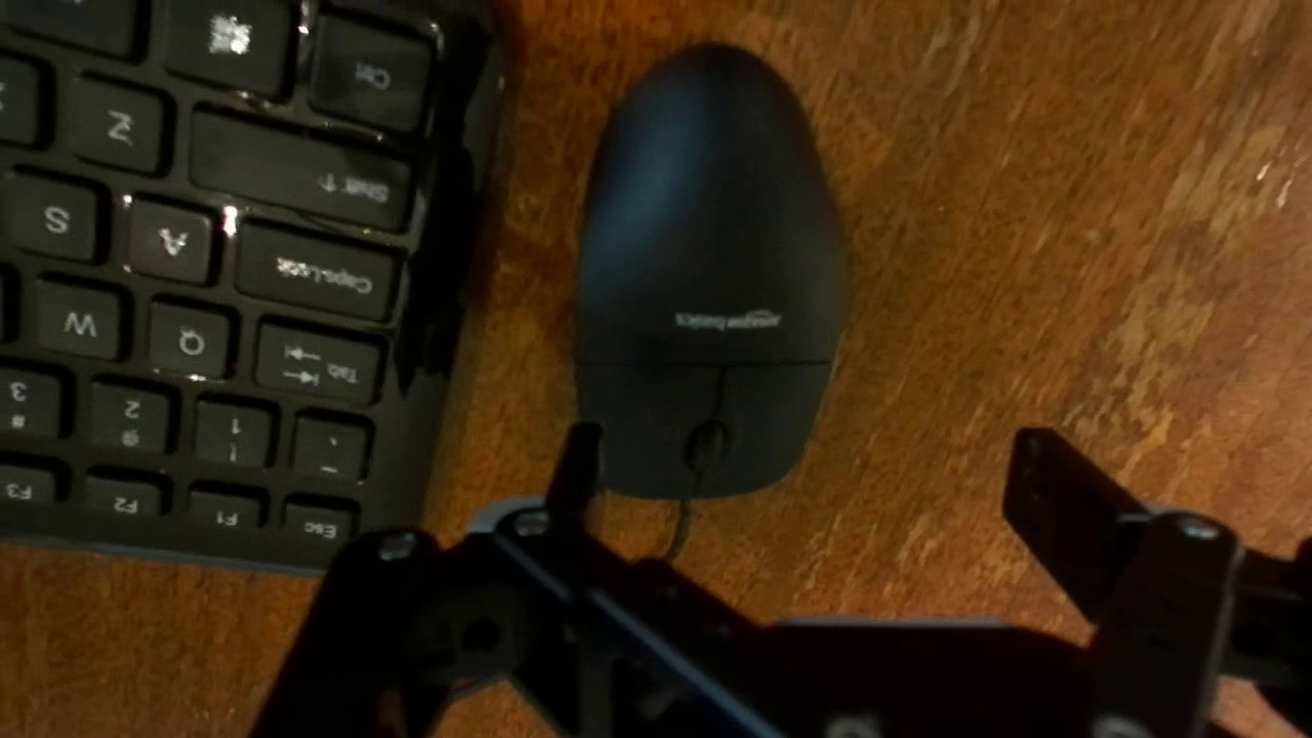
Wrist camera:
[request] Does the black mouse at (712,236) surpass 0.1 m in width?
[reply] nope
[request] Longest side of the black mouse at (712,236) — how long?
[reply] 0.105 m
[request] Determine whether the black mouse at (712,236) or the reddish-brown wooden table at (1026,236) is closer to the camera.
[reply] the black mouse
